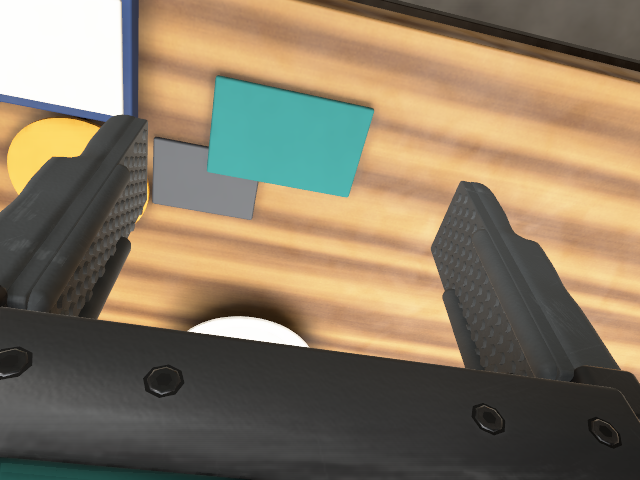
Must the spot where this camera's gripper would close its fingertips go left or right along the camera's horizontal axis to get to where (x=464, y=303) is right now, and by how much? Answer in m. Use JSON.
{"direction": "right", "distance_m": 0.046}

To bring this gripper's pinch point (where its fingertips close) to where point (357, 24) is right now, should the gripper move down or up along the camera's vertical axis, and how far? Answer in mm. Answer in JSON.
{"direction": "up", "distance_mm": 134}

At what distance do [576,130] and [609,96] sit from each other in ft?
0.11

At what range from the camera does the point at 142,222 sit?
0.43 metres

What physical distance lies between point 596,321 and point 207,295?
41.1cm

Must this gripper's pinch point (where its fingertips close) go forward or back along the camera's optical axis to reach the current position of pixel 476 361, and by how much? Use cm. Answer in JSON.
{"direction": "back", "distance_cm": 3.2}

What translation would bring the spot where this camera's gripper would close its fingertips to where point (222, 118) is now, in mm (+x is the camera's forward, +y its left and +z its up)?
(213, 68, 76)

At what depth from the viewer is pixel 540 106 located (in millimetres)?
373

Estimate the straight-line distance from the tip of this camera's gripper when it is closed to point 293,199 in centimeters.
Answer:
26.6

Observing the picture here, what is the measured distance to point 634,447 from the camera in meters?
0.07

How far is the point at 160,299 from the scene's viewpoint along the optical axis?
48.3cm

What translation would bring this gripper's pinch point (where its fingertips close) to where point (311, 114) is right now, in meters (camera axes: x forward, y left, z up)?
(0.212, 0.001, 0.079)

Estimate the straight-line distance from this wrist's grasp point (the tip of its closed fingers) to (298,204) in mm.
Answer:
269

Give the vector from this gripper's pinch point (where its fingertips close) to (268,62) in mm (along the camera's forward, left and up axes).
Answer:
(196, 32, 112)

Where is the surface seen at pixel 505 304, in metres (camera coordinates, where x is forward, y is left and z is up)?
(0.109, -0.042, -0.015)

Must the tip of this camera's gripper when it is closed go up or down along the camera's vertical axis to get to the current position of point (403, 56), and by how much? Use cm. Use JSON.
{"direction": "up", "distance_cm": 11.7}

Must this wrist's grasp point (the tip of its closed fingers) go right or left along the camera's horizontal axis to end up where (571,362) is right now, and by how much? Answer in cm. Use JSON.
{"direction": "right", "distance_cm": 5.4}

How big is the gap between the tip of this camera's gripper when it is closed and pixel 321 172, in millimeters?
245

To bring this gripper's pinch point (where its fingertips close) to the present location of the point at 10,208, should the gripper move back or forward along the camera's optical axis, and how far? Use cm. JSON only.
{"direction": "back", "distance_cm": 5.9}

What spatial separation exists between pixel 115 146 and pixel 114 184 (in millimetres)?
17
